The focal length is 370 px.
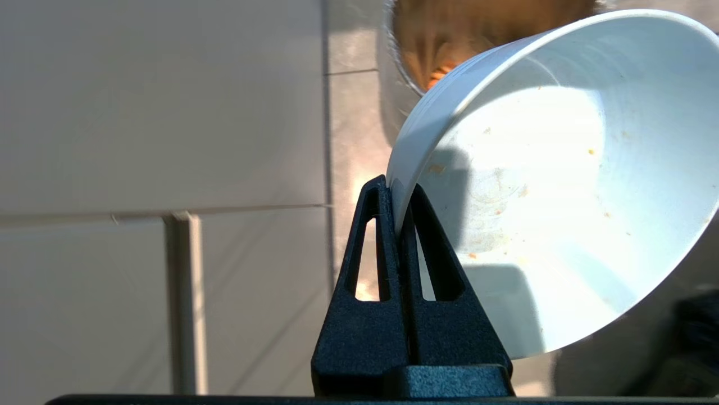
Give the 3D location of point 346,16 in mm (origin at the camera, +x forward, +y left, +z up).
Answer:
(595, 21, 315)

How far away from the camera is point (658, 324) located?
1.797ft

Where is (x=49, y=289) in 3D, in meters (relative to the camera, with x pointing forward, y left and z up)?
(0.173, 0.148, -0.039)

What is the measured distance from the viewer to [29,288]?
16.5 cm

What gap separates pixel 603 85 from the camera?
141 mm

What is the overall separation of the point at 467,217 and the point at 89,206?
194 mm

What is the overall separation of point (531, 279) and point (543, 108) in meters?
0.086

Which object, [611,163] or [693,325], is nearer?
[611,163]

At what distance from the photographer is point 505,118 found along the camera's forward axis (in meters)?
0.155

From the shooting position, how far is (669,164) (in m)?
0.145

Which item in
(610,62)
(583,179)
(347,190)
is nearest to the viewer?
(610,62)

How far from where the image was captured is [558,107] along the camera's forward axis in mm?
153

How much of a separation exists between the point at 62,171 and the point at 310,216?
0.344 meters

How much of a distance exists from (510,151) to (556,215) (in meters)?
0.046

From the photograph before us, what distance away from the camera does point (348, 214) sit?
24.00 inches

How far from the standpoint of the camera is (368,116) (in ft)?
2.026

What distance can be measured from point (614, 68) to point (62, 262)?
0.255 metres

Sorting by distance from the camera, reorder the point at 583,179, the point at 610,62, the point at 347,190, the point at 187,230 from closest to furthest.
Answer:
the point at 610,62, the point at 583,179, the point at 187,230, the point at 347,190

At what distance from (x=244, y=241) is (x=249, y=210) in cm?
3.0

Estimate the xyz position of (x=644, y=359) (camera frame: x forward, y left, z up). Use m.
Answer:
(0.545, -0.428, -0.226)

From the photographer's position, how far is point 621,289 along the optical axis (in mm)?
167

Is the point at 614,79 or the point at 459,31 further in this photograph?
the point at 459,31

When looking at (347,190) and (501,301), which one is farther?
(347,190)
